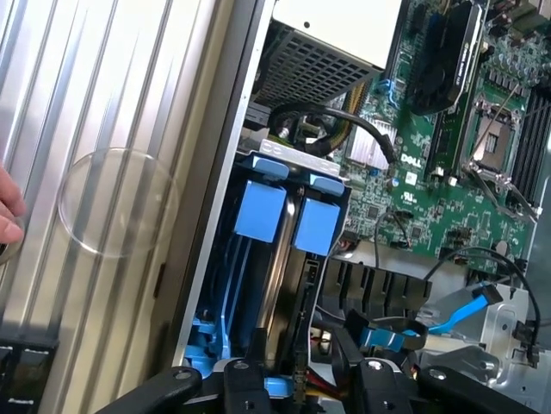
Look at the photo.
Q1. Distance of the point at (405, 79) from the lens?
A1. Approx. 34.7 centimetres.

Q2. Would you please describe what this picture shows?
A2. The picture shows the inside of an open Dell computer with a green circuit board, blue plastic parts and cables, beside a ribbed silver surface with a clear round disc and a person's fingertips at the left edge, and black gripper parts at the bottom.

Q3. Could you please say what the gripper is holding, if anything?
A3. Nothing, as far as can be seen

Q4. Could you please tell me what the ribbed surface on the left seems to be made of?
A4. It seems to be made of shiny, silver-coloured metal.

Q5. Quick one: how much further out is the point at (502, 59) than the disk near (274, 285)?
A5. Approx. 20.7 centimetres.

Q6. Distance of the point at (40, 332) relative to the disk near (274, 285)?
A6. Approx. 22.6 centimetres.

